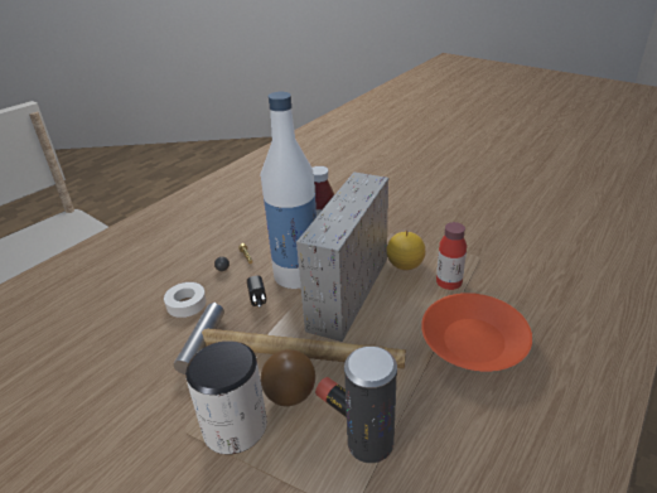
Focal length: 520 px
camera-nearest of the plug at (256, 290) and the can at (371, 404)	the can
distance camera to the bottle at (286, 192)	732 mm
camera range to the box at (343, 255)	662 mm
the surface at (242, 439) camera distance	589 mm
